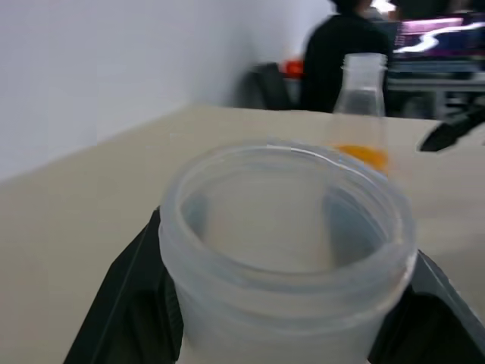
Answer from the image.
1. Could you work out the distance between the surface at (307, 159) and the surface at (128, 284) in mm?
approximately 52mm
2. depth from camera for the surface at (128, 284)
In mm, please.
approximately 61mm
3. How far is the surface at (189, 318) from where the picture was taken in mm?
approximately 67mm
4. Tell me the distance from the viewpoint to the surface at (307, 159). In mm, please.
approximately 79mm
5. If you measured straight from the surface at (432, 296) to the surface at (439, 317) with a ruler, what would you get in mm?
approximately 4mm
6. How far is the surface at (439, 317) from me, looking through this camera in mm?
approximately 61mm
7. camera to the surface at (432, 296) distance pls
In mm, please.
approximately 61mm
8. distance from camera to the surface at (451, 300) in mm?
approximately 61mm
